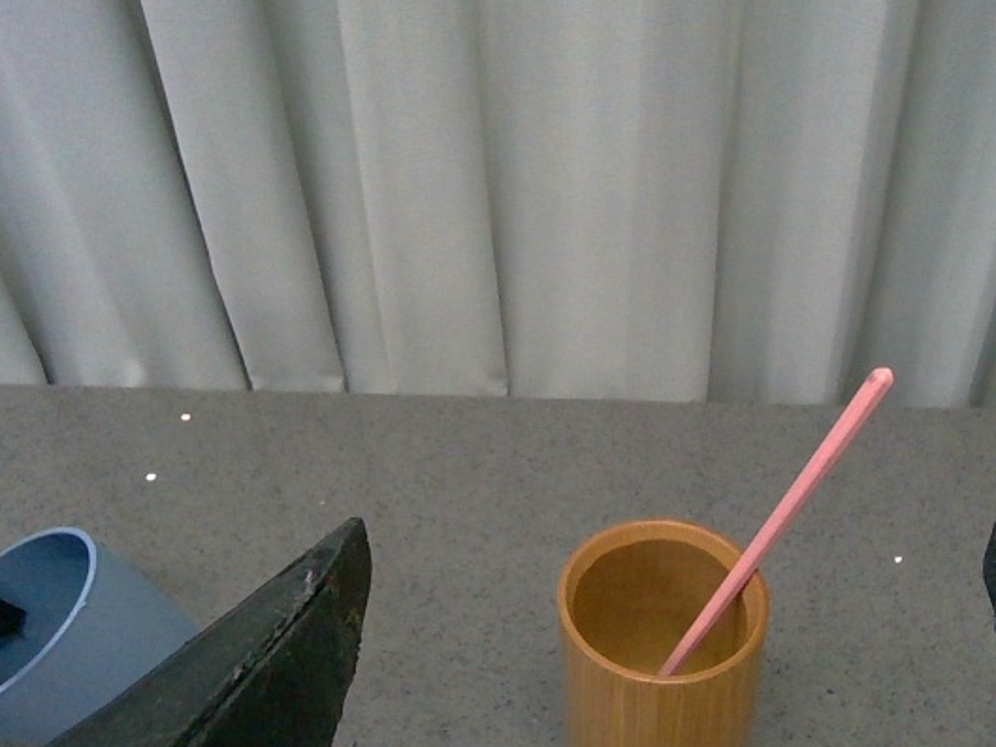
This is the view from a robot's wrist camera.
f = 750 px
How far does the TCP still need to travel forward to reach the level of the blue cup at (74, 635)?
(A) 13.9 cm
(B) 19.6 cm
(A) 13.9 cm
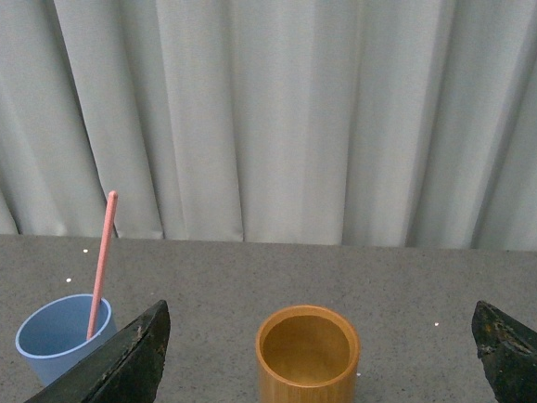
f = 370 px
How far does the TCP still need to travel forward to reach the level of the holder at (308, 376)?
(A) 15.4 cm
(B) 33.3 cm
(A) 15.4 cm
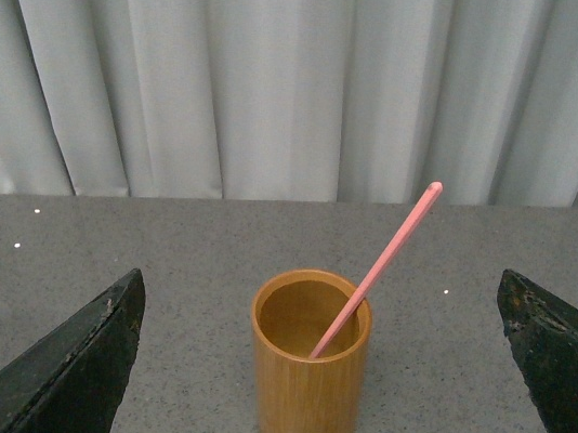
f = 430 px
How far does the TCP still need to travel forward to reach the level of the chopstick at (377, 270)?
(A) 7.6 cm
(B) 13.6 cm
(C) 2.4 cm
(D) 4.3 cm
(B) 13.6 cm
